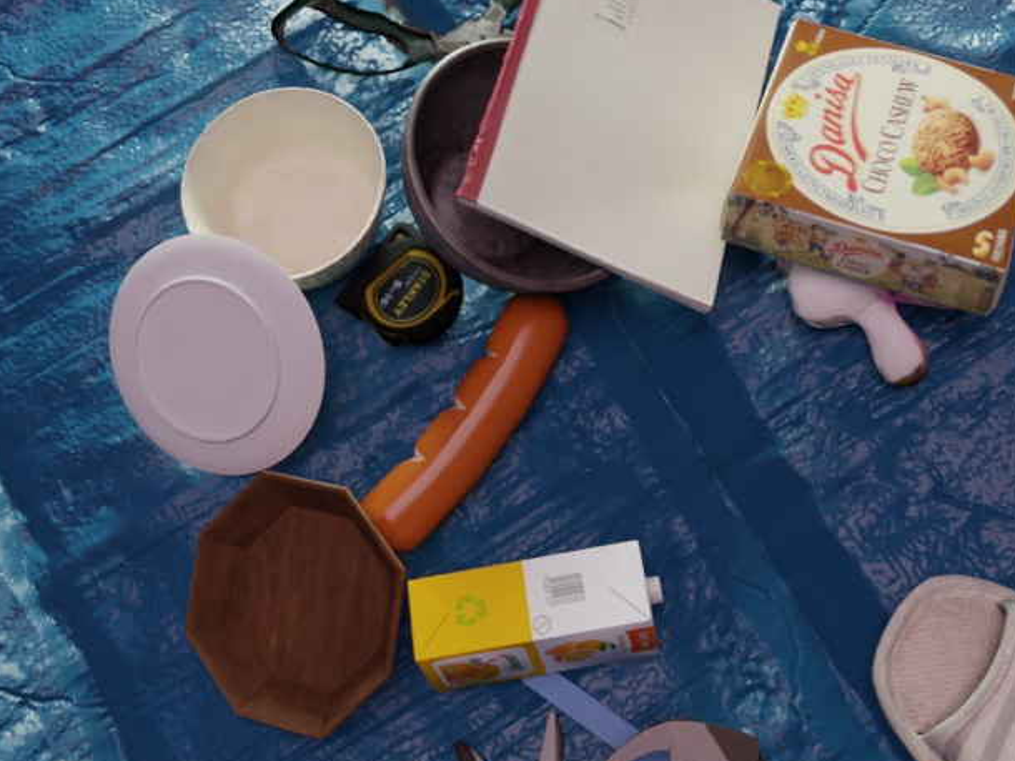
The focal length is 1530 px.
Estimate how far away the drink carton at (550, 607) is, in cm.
76.4
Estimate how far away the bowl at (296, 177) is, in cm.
86.6
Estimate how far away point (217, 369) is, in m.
0.82
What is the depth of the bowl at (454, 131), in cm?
83.7
